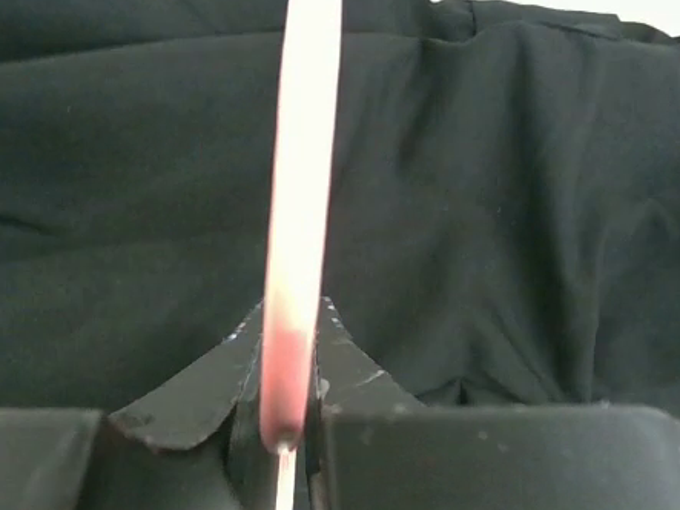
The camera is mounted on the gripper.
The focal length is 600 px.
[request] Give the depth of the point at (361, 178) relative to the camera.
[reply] 23 centimetres
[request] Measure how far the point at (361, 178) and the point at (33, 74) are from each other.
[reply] 12 centimetres
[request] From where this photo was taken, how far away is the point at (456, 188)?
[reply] 25 centimetres
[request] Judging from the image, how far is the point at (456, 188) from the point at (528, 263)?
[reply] 4 centimetres
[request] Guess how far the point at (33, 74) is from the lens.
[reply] 19 centimetres
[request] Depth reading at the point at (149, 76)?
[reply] 20 centimetres
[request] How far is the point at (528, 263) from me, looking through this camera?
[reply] 25 centimetres
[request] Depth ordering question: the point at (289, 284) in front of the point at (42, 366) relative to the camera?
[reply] yep
